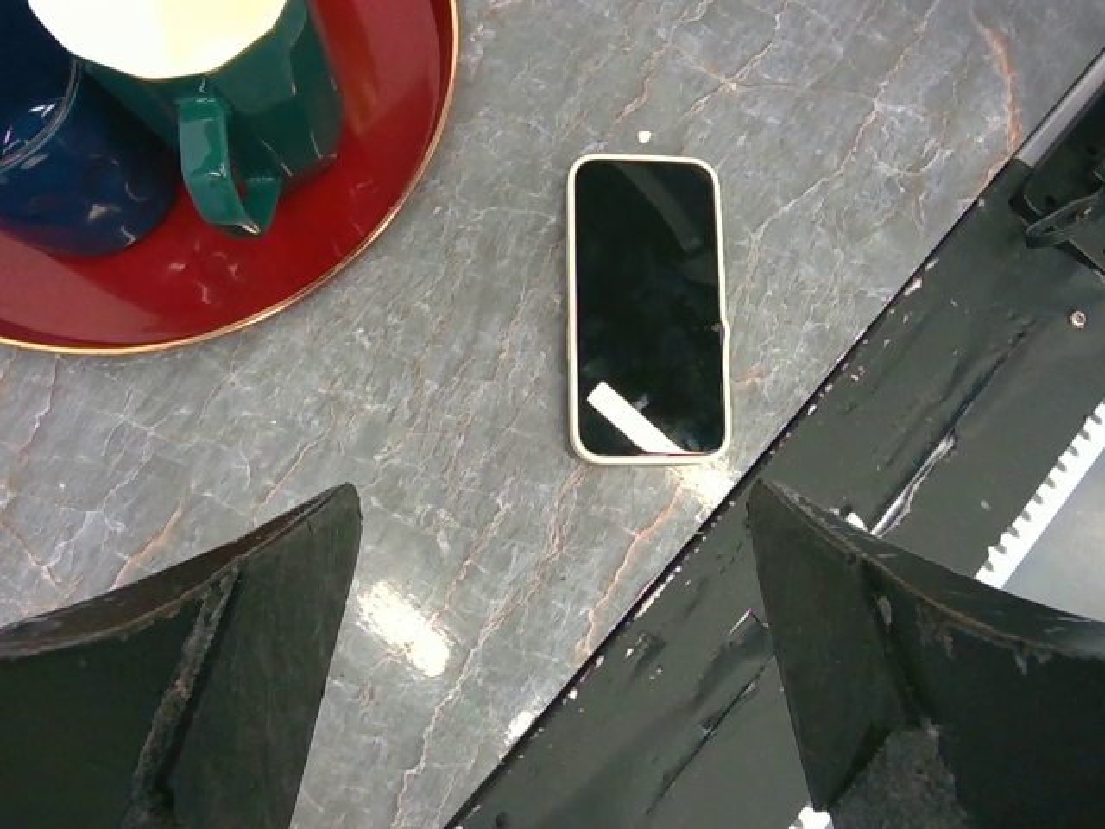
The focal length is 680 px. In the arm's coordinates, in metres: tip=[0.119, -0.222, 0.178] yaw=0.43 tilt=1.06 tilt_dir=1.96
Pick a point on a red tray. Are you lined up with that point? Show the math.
Red tray: pixel (194, 284)
Spot straight below the gripper: (533, 521)
Error right in the image ≈ -0.159 m
Error up in the image ≈ 0.109 m
Image right, in the arm's axes = (cos(yaw), sin(yaw)) = (cos(0.43), sin(0.43)) = (0.909, 0.417)
Image up, in the arm's axes = (-sin(yaw), cos(yaw)) = (-0.417, 0.909)
Move = error right * image right + error up * image up = -0.159 * (0.909, 0.417) + 0.109 * (-0.417, 0.909) = (-0.190, 0.033) m
New position = tip + move = (0.119, -0.222) + (-0.190, 0.033) = (-0.071, -0.189) m
Length of the move = sqrt((-0.190)^2 + 0.033^2) = 0.193 m
Lined up (within 0.02 m)? 0.193 >= 0.02, so no
